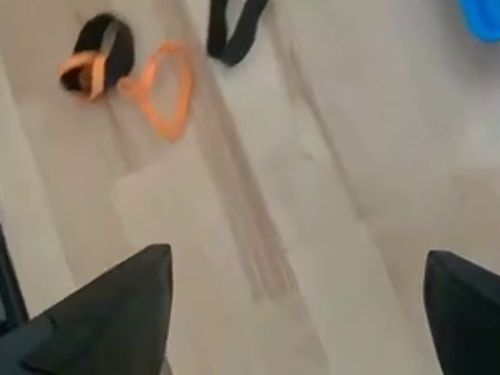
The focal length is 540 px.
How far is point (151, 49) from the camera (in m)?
0.327
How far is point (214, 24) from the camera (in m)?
0.293
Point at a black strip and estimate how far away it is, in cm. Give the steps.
Location: (226, 47)
Endpoints: (210, 5), (257, 22)
Size in pixels = sqrt((257 - 210)^2 + (22 - 5)^2) = 50 px
Physical size ≈ 2.7 cm
Distance from the camera = focal length * physical size / size in pixels = 540 * 2.7 / 50 = 29.2 cm
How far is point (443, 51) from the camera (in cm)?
26.7
